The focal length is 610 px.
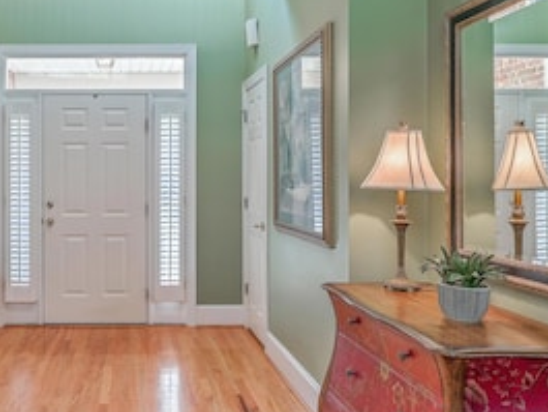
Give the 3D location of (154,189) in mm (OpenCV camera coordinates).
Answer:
(-995, -136, 4940)

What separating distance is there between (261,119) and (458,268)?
8.57ft

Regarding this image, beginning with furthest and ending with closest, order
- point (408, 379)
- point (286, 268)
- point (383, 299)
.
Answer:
point (286, 268)
point (383, 299)
point (408, 379)

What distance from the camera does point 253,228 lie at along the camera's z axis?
4.84 meters

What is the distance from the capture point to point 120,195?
4.89 meters

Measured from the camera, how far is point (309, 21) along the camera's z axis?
345 centimetres

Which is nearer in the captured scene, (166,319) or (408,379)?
(408,379)

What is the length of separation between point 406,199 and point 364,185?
1.46 feet

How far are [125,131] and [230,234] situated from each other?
1.22 metres

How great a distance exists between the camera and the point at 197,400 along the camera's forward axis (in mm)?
3400

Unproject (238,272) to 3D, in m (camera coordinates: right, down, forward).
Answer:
(-0.32, 0.54, 5.14)

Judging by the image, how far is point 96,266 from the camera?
16.0 feet

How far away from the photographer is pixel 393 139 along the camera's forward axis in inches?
102

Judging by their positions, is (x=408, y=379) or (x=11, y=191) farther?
(x=11, y=191)

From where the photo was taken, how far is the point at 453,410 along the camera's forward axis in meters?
1.84

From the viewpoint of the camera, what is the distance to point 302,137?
348 cm

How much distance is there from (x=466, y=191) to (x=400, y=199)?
25 centimetres

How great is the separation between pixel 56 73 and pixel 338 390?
3490 mm

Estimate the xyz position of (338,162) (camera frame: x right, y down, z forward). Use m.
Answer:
(0.27, -0.21, 3.03)

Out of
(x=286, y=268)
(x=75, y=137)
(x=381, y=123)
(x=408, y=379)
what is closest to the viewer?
(x=408, y=379)

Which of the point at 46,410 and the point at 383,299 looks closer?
the point at 383,299

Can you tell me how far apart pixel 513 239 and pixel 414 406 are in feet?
2.41

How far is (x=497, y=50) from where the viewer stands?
97.0 inches
